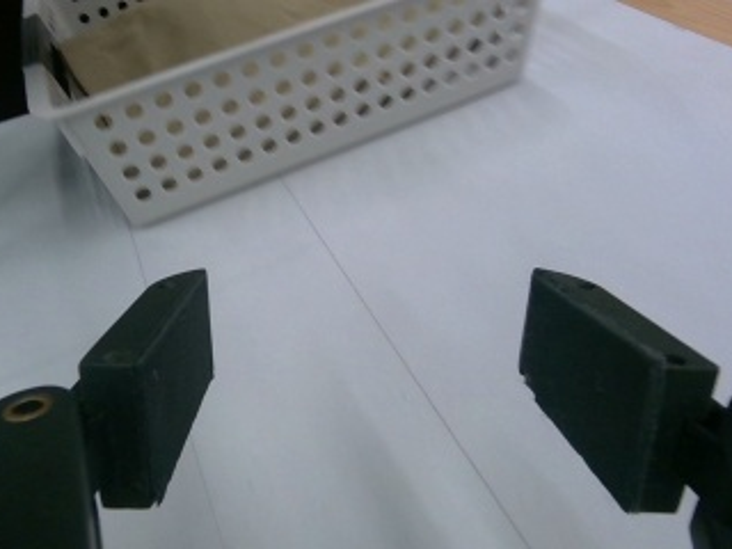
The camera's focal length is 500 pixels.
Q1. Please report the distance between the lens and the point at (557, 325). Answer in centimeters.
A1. It's 9.7 centimeters away.

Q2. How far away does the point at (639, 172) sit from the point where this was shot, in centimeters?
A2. I'd estimate 27.5 centimeters.

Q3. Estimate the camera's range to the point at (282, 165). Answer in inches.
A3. That's 11.4 inches.

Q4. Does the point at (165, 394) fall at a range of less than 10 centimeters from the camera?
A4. yes

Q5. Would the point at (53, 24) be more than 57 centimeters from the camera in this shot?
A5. no

